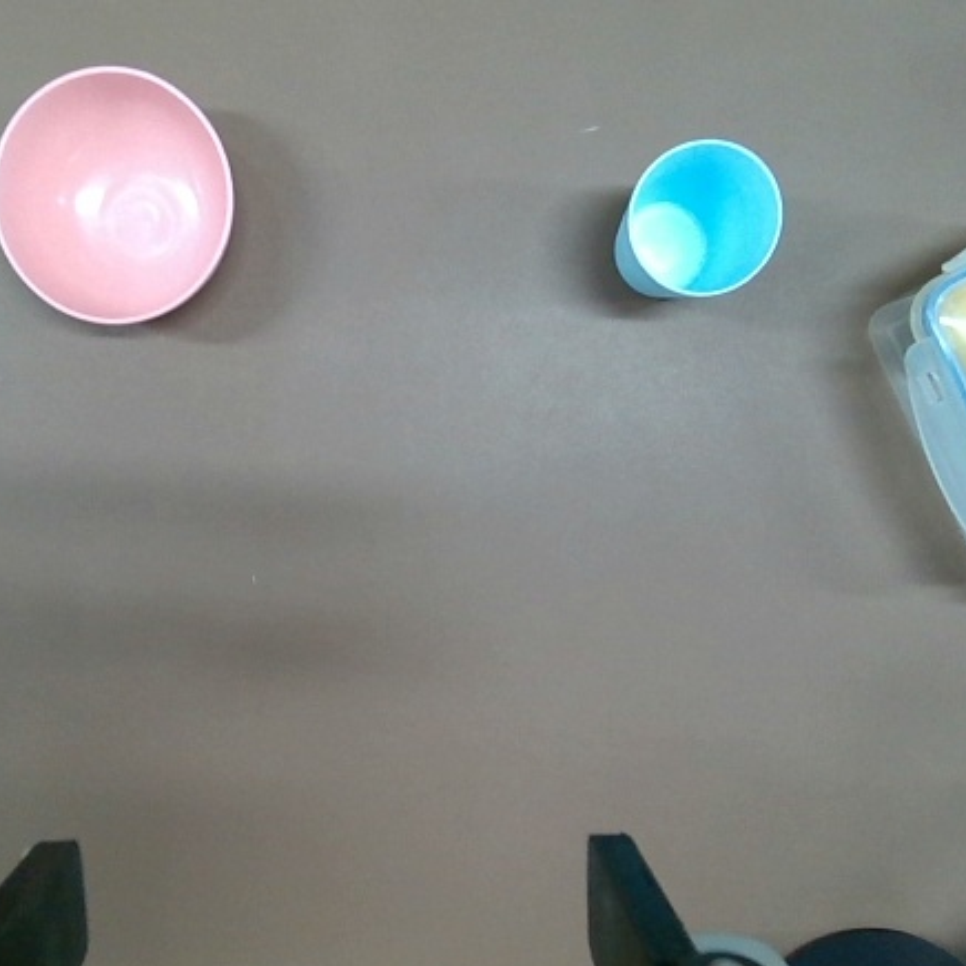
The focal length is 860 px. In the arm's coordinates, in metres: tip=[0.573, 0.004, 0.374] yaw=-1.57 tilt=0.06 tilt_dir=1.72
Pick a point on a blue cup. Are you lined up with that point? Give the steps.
Blue cup: pixel (703, 222)
Going straight down, the gripper lands at: (410, 555)
Error right in the picture ≈ 0.171 m
Error up in the picture ≈ 0.193 m
Picture right, in the arm's axes = (cos(yaw), sin(yaw)) = (cos(-1.57), sin(-1.57)) = (0.001, -1.000)
Picture up, in the arm's axes = (-sin(yaw), cos(yaw)) = (1.000, 0.001)
Move = error right · picture right + error up · picture up = 0.171 · (0.001, -1.000) + 0.193 · (1.000, 0.001) = (0.193, -0.171) m
New position = tip + move = (0.573, 0.004) + (0.193, -0.171) = (0.766, -0.167) m
Distance to move = √(0.193² + (-0.171)²) = 0.258 m
Lined up (within 0.02 m)? 0.258 ≥ 0.02, so no
